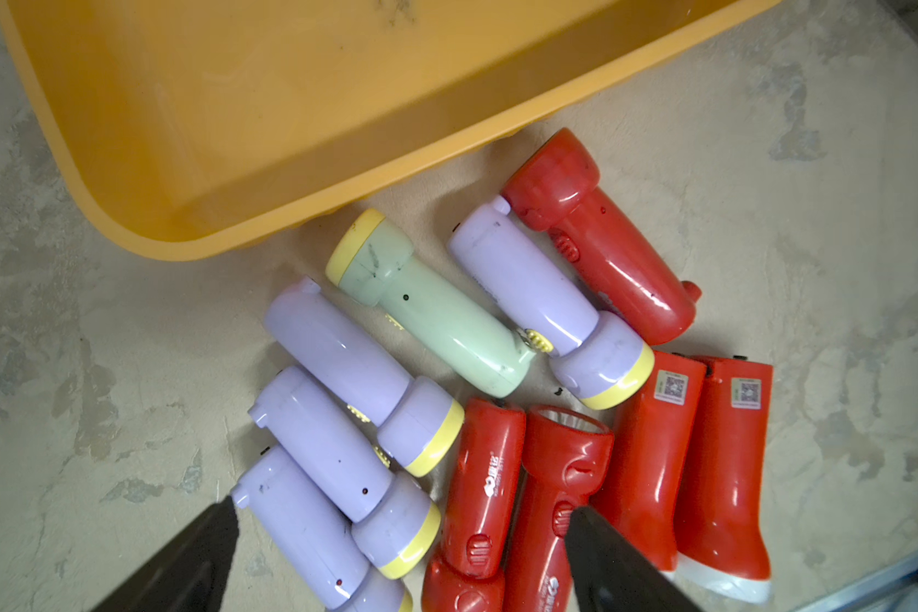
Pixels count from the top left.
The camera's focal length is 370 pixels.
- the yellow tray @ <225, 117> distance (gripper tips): 235 mm.
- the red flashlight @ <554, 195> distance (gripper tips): 163 mm.
